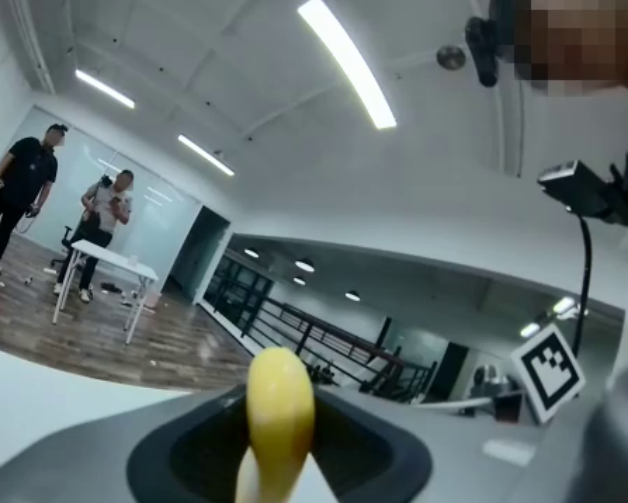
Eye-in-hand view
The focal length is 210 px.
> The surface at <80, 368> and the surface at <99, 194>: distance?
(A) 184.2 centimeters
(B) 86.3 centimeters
A
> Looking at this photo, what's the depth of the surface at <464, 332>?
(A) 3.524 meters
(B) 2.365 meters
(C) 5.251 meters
C
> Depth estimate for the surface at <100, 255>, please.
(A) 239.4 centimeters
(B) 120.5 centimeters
B
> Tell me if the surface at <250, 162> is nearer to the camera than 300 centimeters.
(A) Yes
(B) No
B
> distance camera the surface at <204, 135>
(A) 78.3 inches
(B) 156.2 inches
B
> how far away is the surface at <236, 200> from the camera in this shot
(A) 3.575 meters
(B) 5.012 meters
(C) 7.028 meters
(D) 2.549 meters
B
